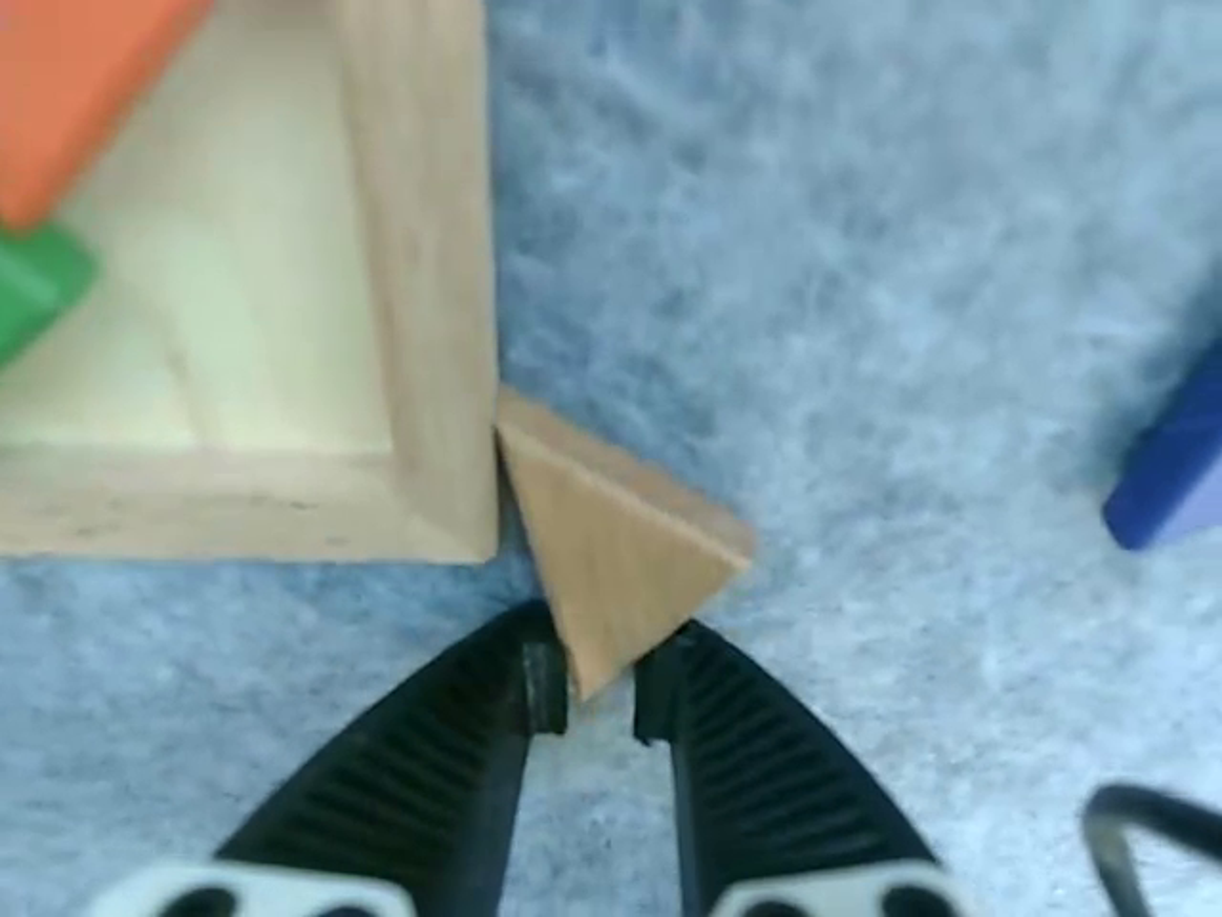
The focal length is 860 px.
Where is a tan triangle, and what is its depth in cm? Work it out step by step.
Position in the image: (623, 545)
Edge pixels: (531, 547), (698, 492)
Size in pixels = sqrt((698 - 531)**2 + (547 - 492)**2) = 176 px
Actual size ~ 2.0 cm
Distance = focal length * actual size / size in pixels = 860 * 2.0 / 176 = 9.8 cm
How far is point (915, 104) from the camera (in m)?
0.072
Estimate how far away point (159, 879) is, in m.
0.072
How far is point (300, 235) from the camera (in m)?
0.076
